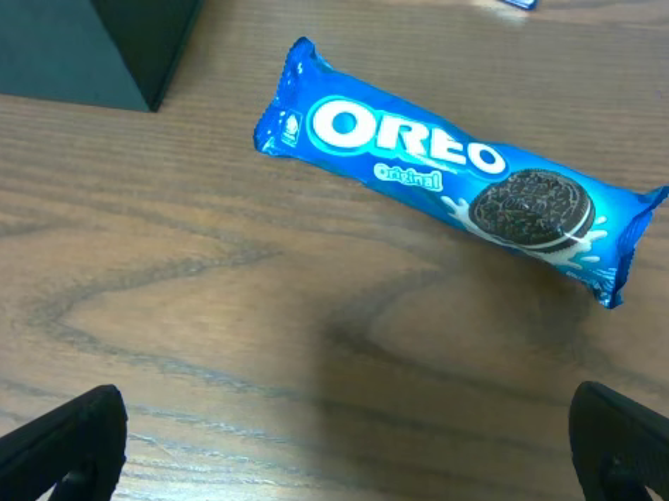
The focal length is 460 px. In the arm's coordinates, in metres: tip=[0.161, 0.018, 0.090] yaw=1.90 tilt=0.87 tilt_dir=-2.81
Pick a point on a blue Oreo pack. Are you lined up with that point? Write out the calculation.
Blue Oreo pack: pixel (544, 210)
Where the gripper would land if it went straight down: (341, 443)
Offset right in the image ≈ 0.082 m
Offset up in the image ≈ 0.085 m
Image right, in the arm's axes = (cos(yaw), sin(yaw)) = (cos(1.90), sin(1.90)) = (-0.323, 0.946)
Image up, in the arm's axes = (-sin(yaw), cos(yaw)) = (-0.946, -0.323)
Move = offset right · image right + offset up · image up = 0.082 · (-0.323, 0.946) + 0.085 · (-0.946, -0.323) = (-0.107, 0.050) m
Goal = tip + move = (0.161, 0.018) + (-0.107, 0.050) = (0.054, 0.068) m
Length of the move = √((-0.107)² + 0.050²) = 0.118 m
Lined up (within 0.02 m)? 0.118 ≥ 0.02, so no
